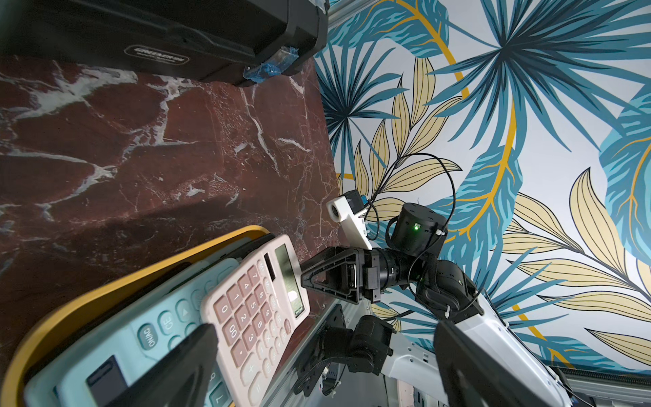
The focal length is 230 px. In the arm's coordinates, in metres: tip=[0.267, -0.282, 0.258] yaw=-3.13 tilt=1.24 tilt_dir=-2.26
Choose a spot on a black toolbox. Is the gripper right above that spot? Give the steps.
Black toolbox: pixel (197, 40)
Spot straight below the gripper: (129, 314)
Error right in the image ≈ -0.014 m, ignoring height (the point only appears right of the landing spot because of the viewpoint)
Error up in the image ≈ 0.224 m
Image right, in the arm's axes = (cos(yaw), sin(yaw)) = (cos(-3.13), sin(-3.13)) = (-1.000, -0.012)
Image up, in the arm's axes = (-sin(yaw), cos(yaw)) = (0.012, -1.000)
Move = error right × image right + error up × image up = -0.014 × (-1.000, -0.012) + 0.224 × (0.012, -1.000) = (0.017, -0.224) m
Goal = tip + move = (0.267, -0.282) + (0.017, -0.224) = (0.284, -0.506) m
Length of the move = √(0.017² + (-0.224)²) = 0.225 m
Lined up (within 0.02 m)? 0.225 ≥ 0.02, so no
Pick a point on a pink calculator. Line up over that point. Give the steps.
Pink calculator: pixel (256, 307)
Spot straight below the gripper: (129, 314)
Error right in the image ≈ 0.099 m
Error up in the image ≈ -0.001 m
Image right, in the arm's axes = (cos(yaw), sin(yaw)) = (cos(-3.13), sin(-3.13)) = (-1.000, -0.012)
Image up, in the arm's axes = (-sin(yaw), cos(yaw)) = (0.012, -1.000)
Move = error right × image right + error up × image up = 0.099 × (-1.000, -0.012) + (-0.001) × (0.012, -1.000) = (-0.099, 0.000) m
Goal = tip + move = (0.267, -0.282) + (-0.099, 0.000) = (0.168, -0.282) m
Length of the move = √((-0.099)² + 0.000²) = 0.099 m
Lined up before moving (within 0.02 m)? 0.099 ≥ 0.02, so no
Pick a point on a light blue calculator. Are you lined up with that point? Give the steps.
Light blue calculator: pixel (102, 363)
Spot straight below the gripper: (129, 314)
Error right in the image ≈ -0.012 m
Error up in the image ≈ -0.027 m
Image right, in the arm's axes = (cos(yaw), sin(yaw)) = (cos(-3.13), sin(-3.13)) = (-1.000, -0.012)
Image up, in the arm's axes = (-sin(yaw), cos(yaw)) = (0.012, -1.000)
Move = error right × image right + error up × image up = -0.012 × (-1.000, -0.012) + (-0.027) × (0.012, -1.000) = (0.012, 0.027) m
Goal = tip + move = (0.267, -0.282) + (0.012, 0.027) = (0.279, -0.255) m
Length of the move = √(0.012² + 0.027²) = 0.030 m
Lined up (within 0.02 m)? 0.030 ≥ 0.02, so no
